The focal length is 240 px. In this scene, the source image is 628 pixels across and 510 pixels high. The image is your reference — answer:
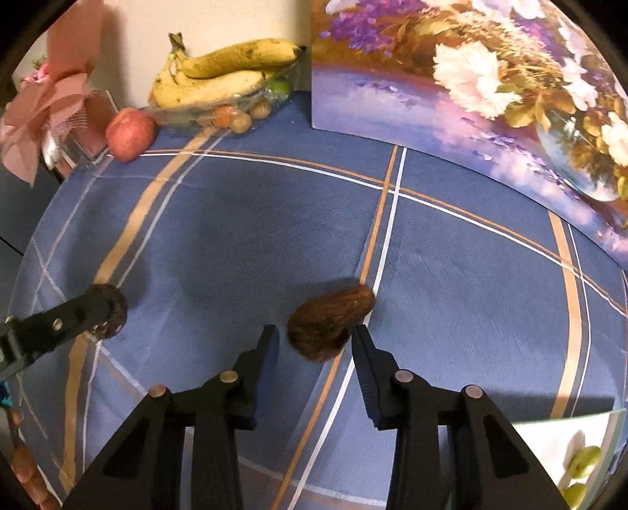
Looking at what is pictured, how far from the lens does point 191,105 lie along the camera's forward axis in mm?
200

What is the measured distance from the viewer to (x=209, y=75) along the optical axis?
0.201 meters

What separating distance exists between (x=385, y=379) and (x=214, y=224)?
16.8cm

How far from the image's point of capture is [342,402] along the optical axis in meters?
0.127

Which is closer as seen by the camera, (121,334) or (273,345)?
(273,345)

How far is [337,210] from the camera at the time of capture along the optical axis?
178 millimetres

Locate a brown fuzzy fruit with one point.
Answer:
(327, 321)

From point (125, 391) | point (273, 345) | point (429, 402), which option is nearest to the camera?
point (429, 402)

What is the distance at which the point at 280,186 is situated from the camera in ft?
0.633

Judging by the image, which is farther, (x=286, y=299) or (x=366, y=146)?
(x=366, y=146)

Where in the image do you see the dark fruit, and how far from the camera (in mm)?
(112, 316), 106 mm

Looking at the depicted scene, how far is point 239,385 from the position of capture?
74mm

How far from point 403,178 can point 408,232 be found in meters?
0.057

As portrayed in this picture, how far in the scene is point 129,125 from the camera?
0.693 ft

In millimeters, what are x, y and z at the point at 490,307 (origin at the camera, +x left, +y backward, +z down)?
(-128, -138, 27)

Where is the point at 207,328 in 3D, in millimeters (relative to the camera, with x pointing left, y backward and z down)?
(72, -150, 41)

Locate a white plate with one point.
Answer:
[561,447]

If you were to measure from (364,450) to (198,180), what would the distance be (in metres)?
0.262

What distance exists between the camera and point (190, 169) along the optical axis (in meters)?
0.216

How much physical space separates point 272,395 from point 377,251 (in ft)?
0.384
